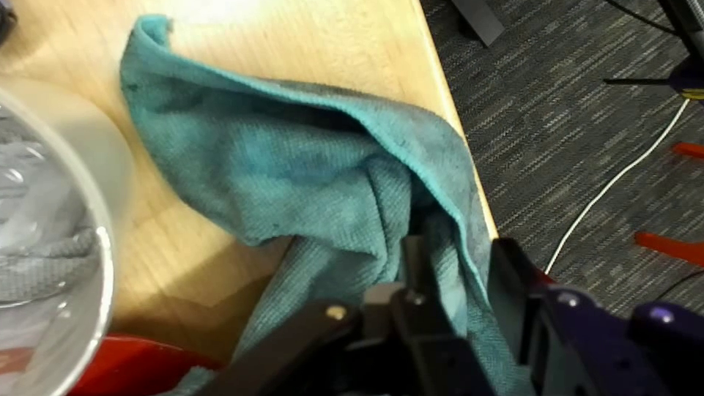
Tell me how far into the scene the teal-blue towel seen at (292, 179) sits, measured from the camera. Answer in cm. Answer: Approximately 23 cm.
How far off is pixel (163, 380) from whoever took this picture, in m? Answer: The depth is 0.25 m.
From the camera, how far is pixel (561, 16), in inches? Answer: 54 in or so.
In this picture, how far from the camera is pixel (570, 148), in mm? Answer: Its depth is about 1462 mm.
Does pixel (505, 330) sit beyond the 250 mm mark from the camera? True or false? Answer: False.
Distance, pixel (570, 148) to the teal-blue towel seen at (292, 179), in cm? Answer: ~139 cm
